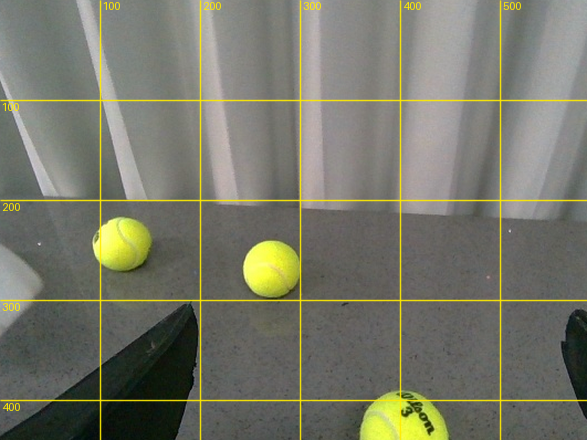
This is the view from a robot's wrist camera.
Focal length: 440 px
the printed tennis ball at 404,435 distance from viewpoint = 304 mm
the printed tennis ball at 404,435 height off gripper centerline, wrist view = down: 211 mm
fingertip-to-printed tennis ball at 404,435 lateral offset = right: 38 mm
